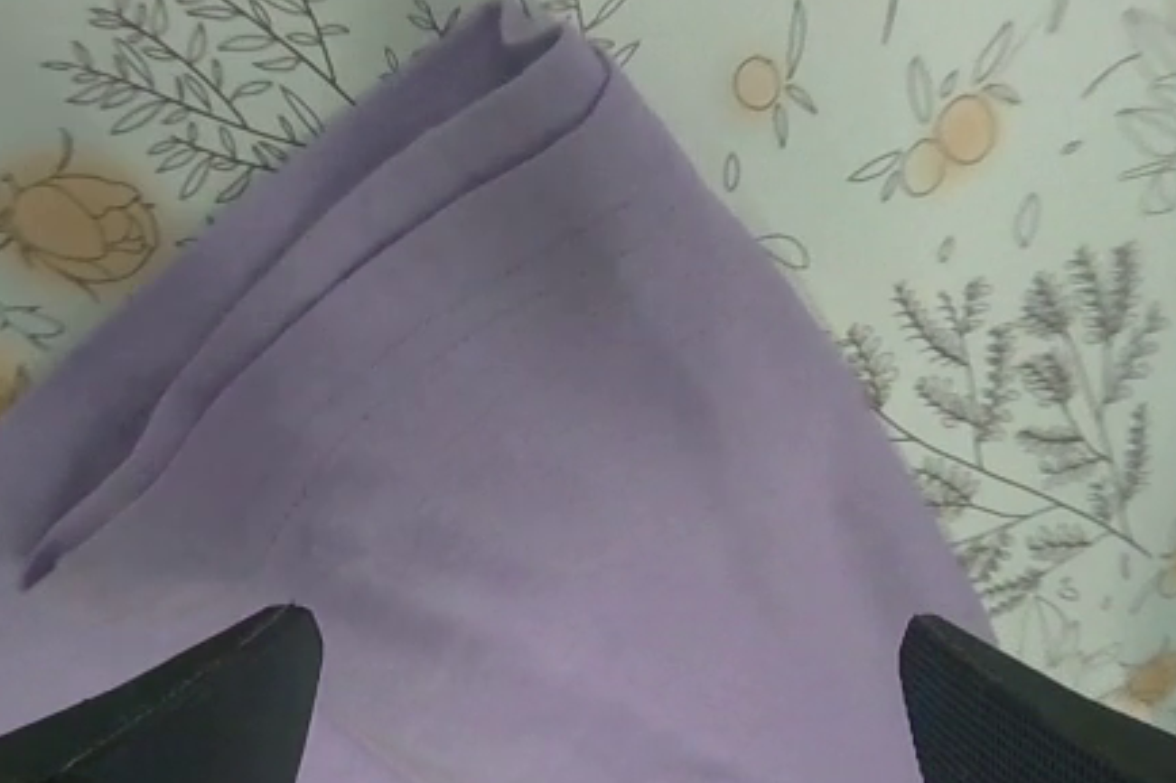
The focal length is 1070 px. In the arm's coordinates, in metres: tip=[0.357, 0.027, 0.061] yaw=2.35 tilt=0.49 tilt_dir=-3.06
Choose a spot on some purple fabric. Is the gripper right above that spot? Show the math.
Purple fabric: at (478, 394)
Going straight down, the gripper lands at: (511, 474)
Offset right in the image ~ -0.005 m
Offset up in the image ~ 0.016 m
Image right, in the arm's axes = (cos(yaw), sin(yaw)) = (cos(2.35), sin(2.35)) = (-0.703, 0.711)
Image up, in the arm's axes = (-sin(yaw), cos(yaw)) = (-0.711, -0.703)
Move = offset right * image right + offset up * image up = -0.005 * (-0.703, 0.711) + 0.016 * (-0.711, -0.703) = (-0.008, -0.015) m
Target = tip + move = (0.357, 0.027) + (-0.008, -0.015) = (0.349, 0.012) m
Distance to move = sqrt((-0.008)**2 + (-0.015)**2) = 0.017 m
Lined up (within 0.02 m)? 0.017 < 0.02, so yes
